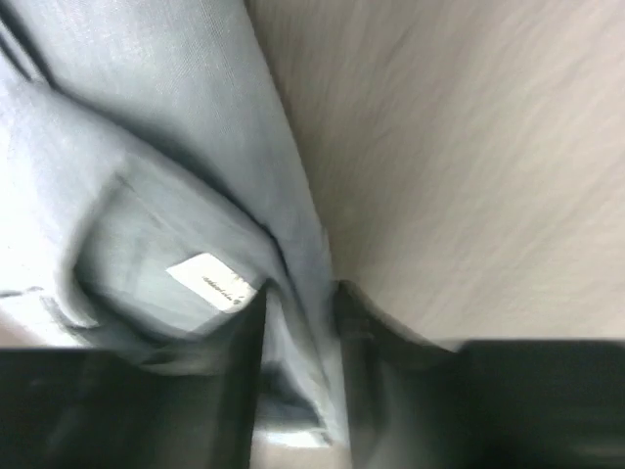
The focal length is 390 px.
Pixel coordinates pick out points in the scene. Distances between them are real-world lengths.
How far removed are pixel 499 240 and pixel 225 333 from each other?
0.091m

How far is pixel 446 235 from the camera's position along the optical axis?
5.11 inches

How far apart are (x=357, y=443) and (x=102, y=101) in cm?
11.7

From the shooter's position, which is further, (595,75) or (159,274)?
(159,274)

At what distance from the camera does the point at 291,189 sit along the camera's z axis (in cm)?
12.5

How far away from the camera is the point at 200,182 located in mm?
126

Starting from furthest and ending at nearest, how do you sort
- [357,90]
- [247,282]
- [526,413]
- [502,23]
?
[247,282]
[357,90]
[502,23]
[526,413]

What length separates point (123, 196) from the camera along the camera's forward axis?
13.3 centimetres

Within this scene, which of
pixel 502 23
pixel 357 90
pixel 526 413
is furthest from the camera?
pixel 357 90

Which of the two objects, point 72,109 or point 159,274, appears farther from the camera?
point 159,274

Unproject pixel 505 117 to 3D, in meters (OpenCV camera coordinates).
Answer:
(0.050, -0.030, 0.099)

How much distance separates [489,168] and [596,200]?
0.030 meters

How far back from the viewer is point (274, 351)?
160mm

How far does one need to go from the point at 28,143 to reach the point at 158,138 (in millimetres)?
45

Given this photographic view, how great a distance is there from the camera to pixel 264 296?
0.123 meters

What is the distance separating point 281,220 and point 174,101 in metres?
0.048

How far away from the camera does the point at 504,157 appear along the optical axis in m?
0.106

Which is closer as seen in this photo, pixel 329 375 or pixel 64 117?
pixel 64 117

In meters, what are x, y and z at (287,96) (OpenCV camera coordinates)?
(-0.008, -0.041, 0.114)

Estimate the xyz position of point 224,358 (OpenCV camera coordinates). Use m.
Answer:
(-0.017, 0.023, 0.072)

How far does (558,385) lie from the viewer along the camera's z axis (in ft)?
0.105

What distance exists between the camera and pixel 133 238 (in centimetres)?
14.8

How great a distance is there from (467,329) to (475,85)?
0.102 metres
